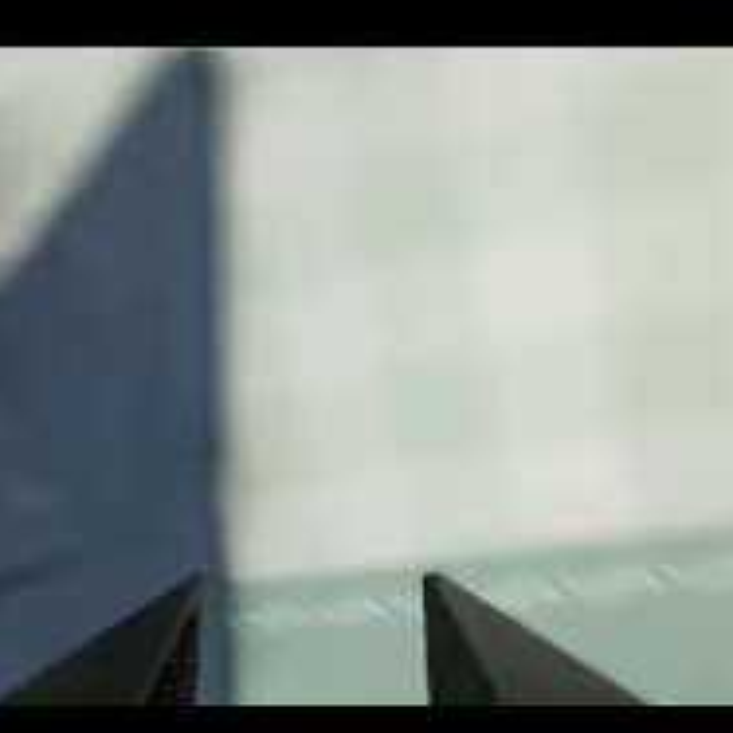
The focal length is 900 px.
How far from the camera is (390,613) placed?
37.2cm

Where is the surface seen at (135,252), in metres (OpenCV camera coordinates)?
(-0.097, -0.048, 0.376)

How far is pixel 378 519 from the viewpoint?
14.33 inches

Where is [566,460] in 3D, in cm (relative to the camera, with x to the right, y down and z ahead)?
(7.2, 3.4, 32.8)

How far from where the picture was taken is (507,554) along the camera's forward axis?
1.134ft

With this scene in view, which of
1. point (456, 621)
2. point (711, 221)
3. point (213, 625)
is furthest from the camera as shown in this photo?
point (213, 625)

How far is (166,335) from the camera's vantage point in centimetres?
37.8

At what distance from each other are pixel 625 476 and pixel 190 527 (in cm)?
19.0

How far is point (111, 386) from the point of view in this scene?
0.40 m

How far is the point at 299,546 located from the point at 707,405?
0.567 ft

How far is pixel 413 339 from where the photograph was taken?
340 mm

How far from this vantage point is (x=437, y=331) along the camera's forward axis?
1.101 feet

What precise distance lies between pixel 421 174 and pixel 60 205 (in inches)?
6.44

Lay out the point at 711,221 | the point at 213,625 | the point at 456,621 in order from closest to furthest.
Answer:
the point at 456,621 < the point at 711,221 < the point at 213,625

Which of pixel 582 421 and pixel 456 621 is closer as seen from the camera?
pixel 456 621

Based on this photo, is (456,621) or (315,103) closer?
(456,621)

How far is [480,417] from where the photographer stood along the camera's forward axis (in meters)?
0.34

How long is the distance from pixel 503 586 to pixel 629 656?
0.169ft

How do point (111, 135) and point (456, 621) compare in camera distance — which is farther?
point (111, 135)

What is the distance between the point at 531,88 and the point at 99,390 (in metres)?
0.22

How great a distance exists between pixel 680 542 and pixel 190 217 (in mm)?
222

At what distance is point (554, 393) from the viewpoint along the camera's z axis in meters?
0.32

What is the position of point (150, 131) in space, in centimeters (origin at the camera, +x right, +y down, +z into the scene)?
(-8.6, -9.4, 36.0)
